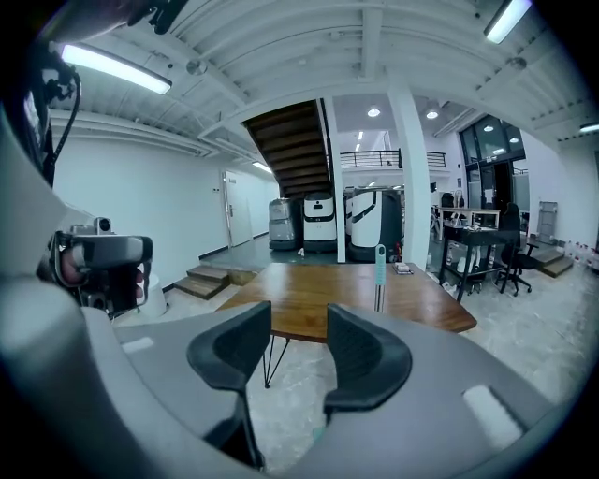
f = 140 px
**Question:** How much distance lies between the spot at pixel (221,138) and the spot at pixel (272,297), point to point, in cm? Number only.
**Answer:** 279

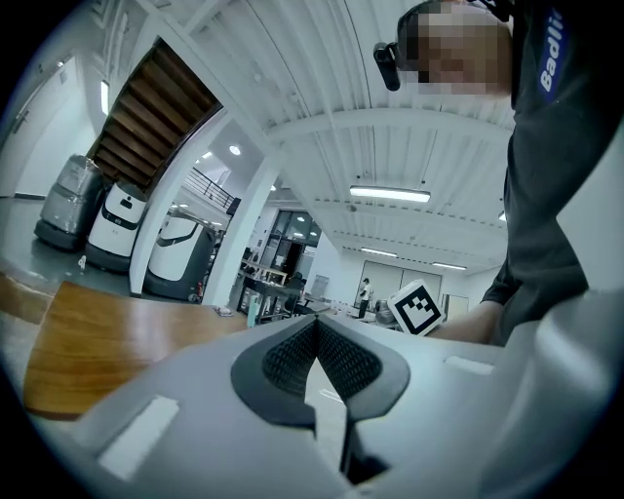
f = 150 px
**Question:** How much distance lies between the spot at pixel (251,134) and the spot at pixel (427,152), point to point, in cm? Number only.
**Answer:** 220

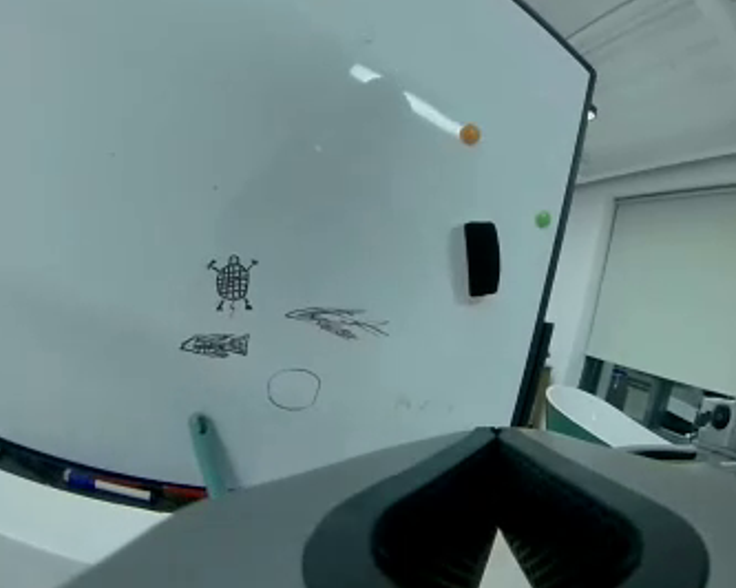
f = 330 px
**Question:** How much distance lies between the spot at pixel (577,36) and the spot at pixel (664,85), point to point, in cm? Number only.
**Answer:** 73

